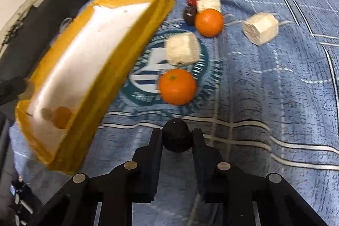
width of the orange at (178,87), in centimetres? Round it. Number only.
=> 4
